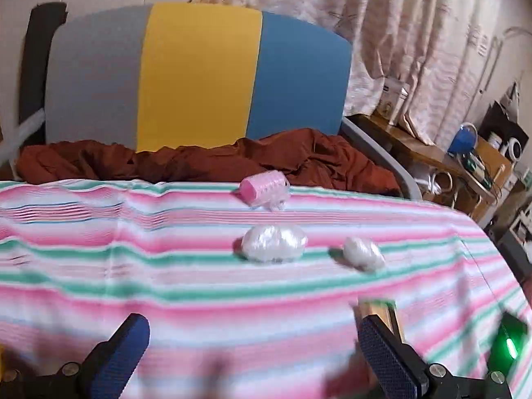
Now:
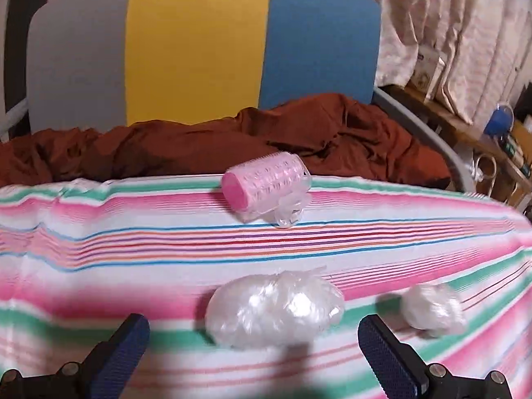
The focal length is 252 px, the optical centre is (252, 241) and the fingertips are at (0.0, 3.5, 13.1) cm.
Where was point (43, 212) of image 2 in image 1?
[122, 196]
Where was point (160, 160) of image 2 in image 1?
[198, 172]
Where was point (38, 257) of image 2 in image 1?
[128, 220]
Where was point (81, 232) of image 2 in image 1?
[151, 209]
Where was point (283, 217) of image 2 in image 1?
[274, 205]
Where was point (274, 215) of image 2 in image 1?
[269, 204]
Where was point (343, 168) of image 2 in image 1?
[310, 181]
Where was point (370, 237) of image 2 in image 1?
[325, 219]
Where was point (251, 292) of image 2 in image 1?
[265, 229]
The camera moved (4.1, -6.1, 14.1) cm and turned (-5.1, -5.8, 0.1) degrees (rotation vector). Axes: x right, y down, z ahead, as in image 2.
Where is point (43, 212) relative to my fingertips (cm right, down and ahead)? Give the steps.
Match in image 1: (122, 196)
Lens distortion: too large to triangulate
Depth ≈ 16.5 cm
Right of the camera ≈ -18.7 cm
Down from the camera ≈ -2.6 cm
Offset = (right, down, depth) - fingertips = (-18.7, -2.6, 16.5) - (0.0, 3.5, 13.1) = (-18.7, -6.1, 3.4) cm
Between the fingers? no
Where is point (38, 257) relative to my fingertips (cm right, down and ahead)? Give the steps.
Match in image 1: (128, 220)
Lens distortion: too large to triangulate
Depth ≈ 14.0 cm
Right of the camera ≈ -16.4 cm
Down from the camera ≈ 1.2 cm
Offset = (right, down, depth) - fingertips = (-16.4, 1.2, 14.0) - (0.0, 3.5, 13.1) = (-16.4, -2.3, 0.9) cm
Between the fingers? no
